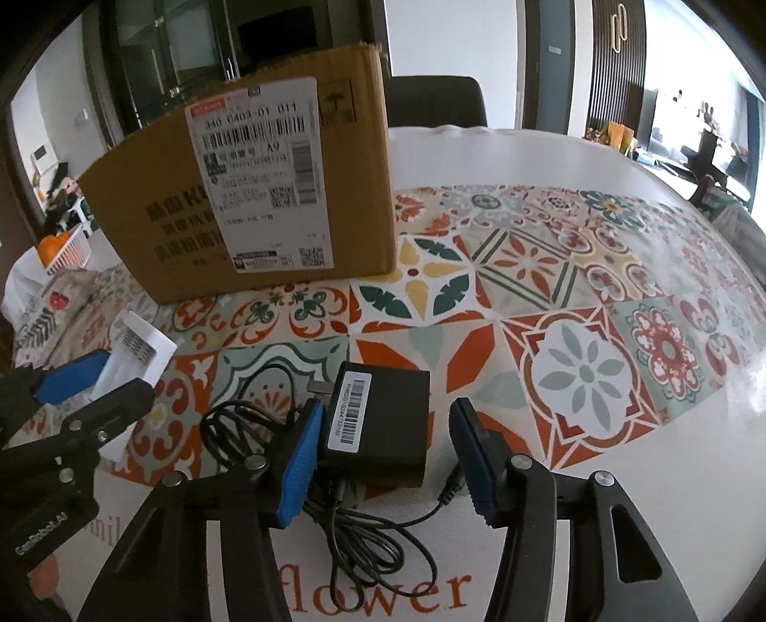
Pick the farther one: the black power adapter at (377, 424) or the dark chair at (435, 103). The dark chair.
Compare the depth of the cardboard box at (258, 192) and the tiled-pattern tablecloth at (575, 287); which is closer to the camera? The cardboard box.
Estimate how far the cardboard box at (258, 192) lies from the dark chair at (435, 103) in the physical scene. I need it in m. 0.666 m.
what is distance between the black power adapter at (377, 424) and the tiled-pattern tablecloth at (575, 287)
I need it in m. 0.178 m.
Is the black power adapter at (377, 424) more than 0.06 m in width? Nope.
